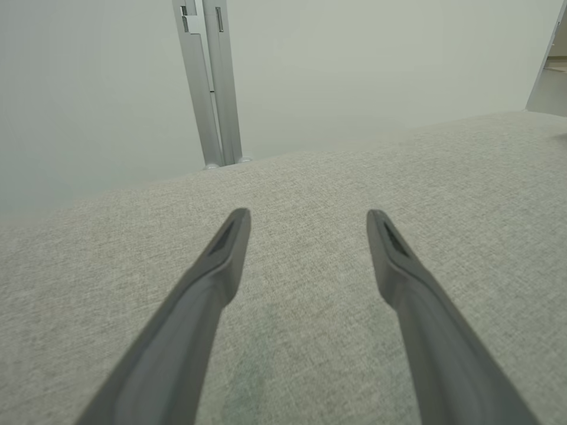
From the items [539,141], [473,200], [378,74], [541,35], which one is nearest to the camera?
[473,200]

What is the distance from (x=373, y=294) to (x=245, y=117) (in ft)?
1.589

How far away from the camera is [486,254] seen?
0.152m

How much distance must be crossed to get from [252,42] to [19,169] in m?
0.422

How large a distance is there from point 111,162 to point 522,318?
1.855 ft

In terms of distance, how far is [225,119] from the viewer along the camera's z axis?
1.765 feet

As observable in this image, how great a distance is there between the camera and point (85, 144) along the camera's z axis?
1.542 ft

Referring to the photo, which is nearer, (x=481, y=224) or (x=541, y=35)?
(x=481, y=224)

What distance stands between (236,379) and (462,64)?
0.861 meters

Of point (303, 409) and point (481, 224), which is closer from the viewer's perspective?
point (303, 409)

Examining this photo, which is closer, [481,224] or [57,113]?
[481,224]

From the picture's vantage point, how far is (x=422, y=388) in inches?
2.39

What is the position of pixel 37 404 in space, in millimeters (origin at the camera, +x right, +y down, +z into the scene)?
(-86, 67, 102)

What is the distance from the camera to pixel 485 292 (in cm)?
13.2

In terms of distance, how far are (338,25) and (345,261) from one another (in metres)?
0.533

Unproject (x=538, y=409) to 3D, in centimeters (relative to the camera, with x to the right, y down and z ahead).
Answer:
(8.8, 6.8, 9.2)

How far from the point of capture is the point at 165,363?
59mm

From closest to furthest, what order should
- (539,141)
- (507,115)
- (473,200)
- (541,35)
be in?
(473,200) < (539,141) < (507,115) < (541,35)

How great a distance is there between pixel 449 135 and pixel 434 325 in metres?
0.335

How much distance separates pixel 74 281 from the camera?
0.151 m

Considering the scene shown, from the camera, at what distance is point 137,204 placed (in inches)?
8.46

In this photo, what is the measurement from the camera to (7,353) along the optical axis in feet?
0.388

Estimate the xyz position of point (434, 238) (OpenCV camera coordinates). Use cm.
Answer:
(8.9, 1.5, 16.5)
